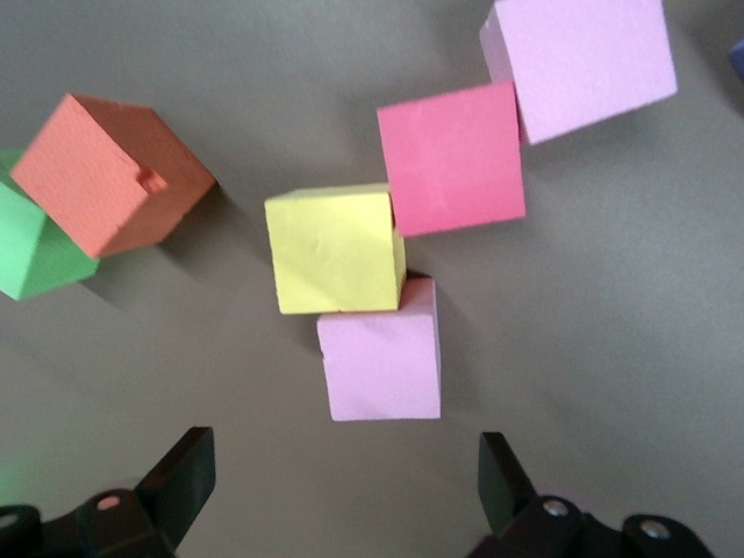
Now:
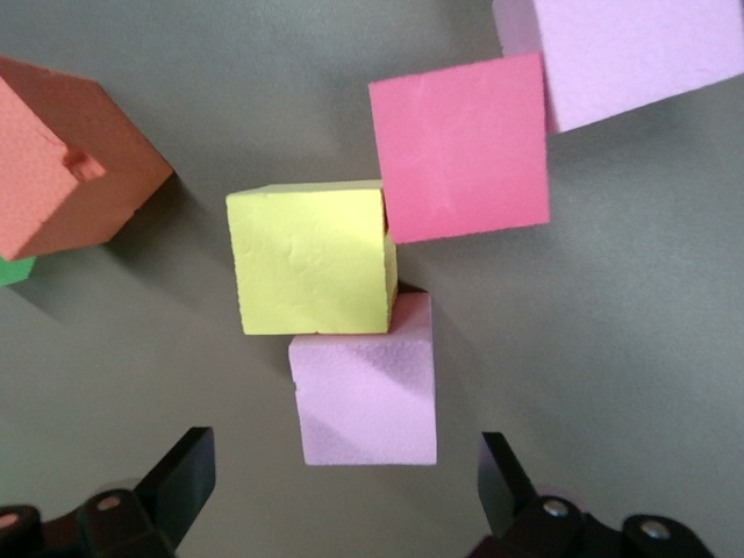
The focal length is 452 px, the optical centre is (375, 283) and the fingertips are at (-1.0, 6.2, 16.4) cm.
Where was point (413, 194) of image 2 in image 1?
[414, 197]
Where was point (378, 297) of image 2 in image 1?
[389, 280]
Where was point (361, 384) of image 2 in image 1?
[376, 352]
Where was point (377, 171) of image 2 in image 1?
[385, 177]
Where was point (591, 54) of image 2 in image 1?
[552, 81]
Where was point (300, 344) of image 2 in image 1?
[326, 321]
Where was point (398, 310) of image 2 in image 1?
[406, 292]
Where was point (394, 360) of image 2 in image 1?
[403, 332]
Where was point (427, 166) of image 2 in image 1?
[425, 174]
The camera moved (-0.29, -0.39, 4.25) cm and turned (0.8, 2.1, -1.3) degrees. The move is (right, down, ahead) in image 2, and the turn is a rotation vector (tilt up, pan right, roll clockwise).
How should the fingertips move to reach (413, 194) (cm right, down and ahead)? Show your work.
Same point in image 1: (414, 197)
Lens distortion: small
Without the rotation = (414, 197) rotated by (-0.8, -2.1, 1.3) degrees = (399, 204)
Parallax in x = 399 − 413 = -14 px
Pixels from centre = 399 − 375 = 24 px
Depth = (focal length × move right − pixels from centre × move ahead) ÷ parallax = (452 × (-0.29) − 24 × 4.25) ÷ (-14) = (-131.08 − 102) ÷ (-14) = -233.08 ÷ (-14) = 16.6 cm
Right of the camera = (x − centre x) × depth ÷ focal length = (413 − 375) × 16.6 ÷ 452 = 1.4 cm
Down from the camera = (y − centre y) × depth ÷ focal length = (194 − 283) × 16.6 ÷ 452 = -3.3 cm
Offset = (right, down, depth) − fingertips = (1.4, -3.3, 16.6) − (-1.0, 6.2, 16.4) = (2.4, -9.5, 0.2) cm
Is that point where the fingertips would close? no
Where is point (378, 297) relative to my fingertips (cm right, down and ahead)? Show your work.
Same point in image 1: (389, 280)
Lens distortion: small
Without the rotation = (389, 280) rotated by (-0.8, -2.1, 1.3) degrees = (372, 286)
Parallax in y = 286 − 297 = -11 px
Pixels from centre = 286 − 283 = 3 px
Depth = (focal length × move down − pixels from centre × move ahead) ÷ parallax = (452 × (-0.39) − 3 × 4.25) ÷ (-11) = (-176.28 − 12.75) ÷ (-11) = -189.03 ÷ (-11) = 17.2 cm
Right of the camera = (x − centre x) × depth ÷ focal length = (378 − 375) × 17.2 ÷ 452 = 0.1 cm
Down from the camera = (y − centre y) × depth ÷ focal length = (297 − 283) × 17.2 ÷ 452 = 0.5 cm
Offset = (right, down, depth) − fingertips = (0.1, 0.5, 17.2) − (-1.0, 6.2, 16.4) = (1.1, -5.7, 0.8) cm
Is that point where the fingertips would close? no
